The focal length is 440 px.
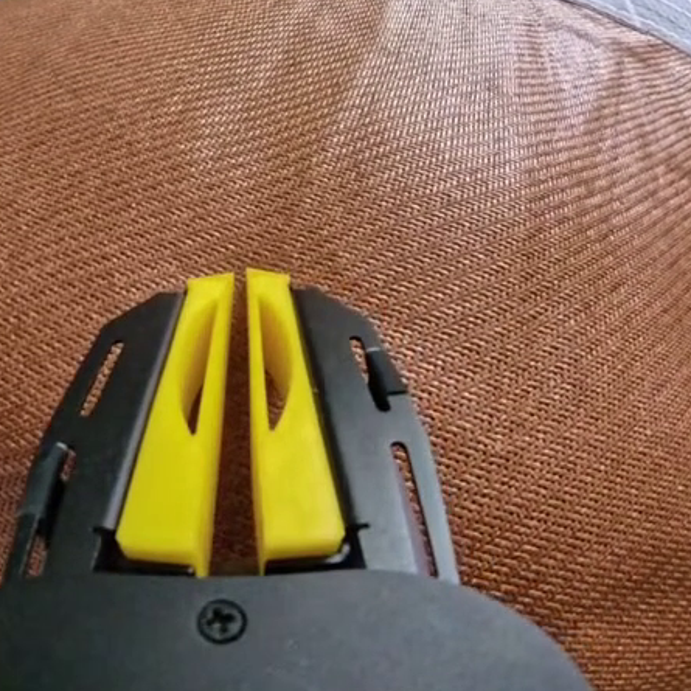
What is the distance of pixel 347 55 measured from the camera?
1.065 feet

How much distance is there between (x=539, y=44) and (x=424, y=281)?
0.37 meters

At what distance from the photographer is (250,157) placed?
0.26 metres

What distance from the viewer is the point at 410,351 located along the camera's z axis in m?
0.22

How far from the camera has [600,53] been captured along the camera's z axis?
1.335 feet

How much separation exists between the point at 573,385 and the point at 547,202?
0.430ft

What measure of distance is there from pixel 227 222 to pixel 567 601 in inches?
10.32

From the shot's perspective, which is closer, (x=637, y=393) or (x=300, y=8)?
(x=637, y=393)

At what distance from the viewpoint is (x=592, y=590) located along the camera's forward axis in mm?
181

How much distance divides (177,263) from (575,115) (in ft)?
1.18

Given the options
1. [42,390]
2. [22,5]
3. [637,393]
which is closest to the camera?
[42,390]

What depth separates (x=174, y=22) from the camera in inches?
12.73

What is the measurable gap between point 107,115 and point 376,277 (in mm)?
229

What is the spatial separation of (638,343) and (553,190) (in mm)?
121

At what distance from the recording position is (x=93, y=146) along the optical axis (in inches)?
9.60

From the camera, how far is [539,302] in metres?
0.25

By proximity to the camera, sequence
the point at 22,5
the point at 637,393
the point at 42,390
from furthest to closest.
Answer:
the point at 22,5 → the point at 637,393 → the point at 42,390

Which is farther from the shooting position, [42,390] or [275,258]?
[275,258]

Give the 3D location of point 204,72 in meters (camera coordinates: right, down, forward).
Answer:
(-0.105, -0.217, 0.293)

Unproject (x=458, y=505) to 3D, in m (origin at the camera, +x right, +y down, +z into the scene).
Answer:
(0.052, 0.070, 0.189)

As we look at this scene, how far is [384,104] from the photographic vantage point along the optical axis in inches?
11.82

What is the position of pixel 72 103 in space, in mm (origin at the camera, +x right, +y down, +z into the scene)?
(-206, -187, 261)
